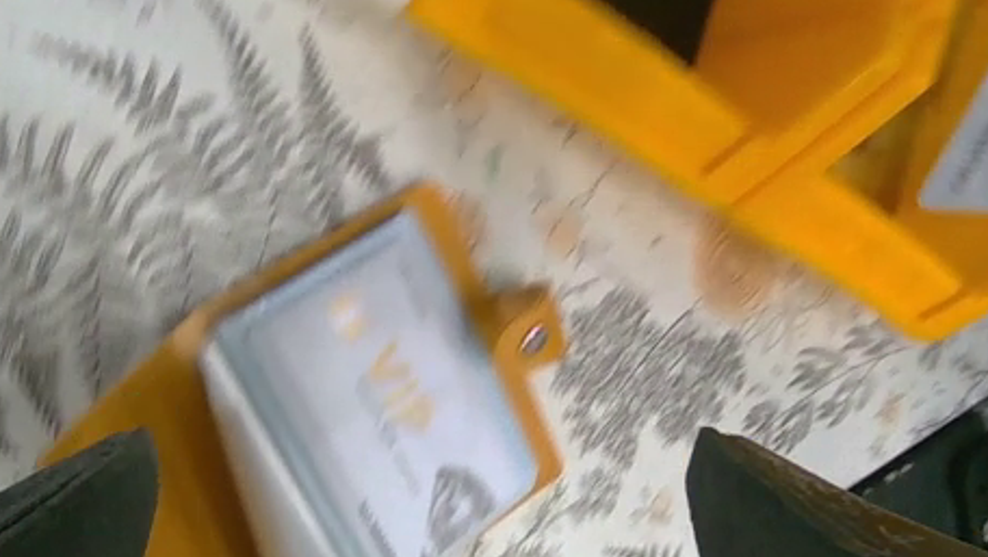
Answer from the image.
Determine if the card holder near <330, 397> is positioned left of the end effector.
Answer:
Yes
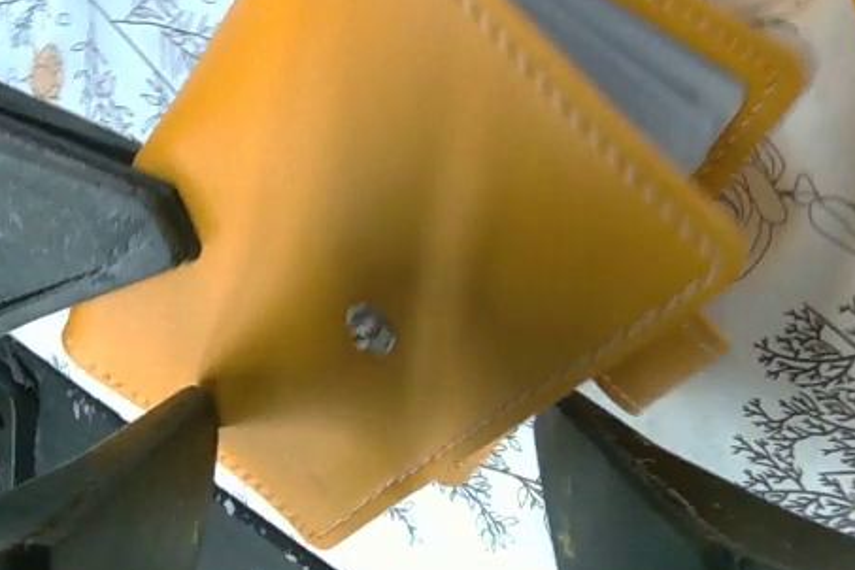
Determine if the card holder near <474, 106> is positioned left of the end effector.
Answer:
No
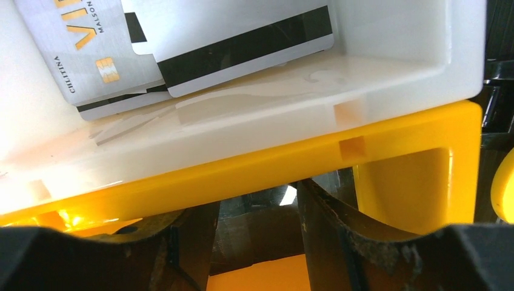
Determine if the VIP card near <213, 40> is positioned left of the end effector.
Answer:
Yes
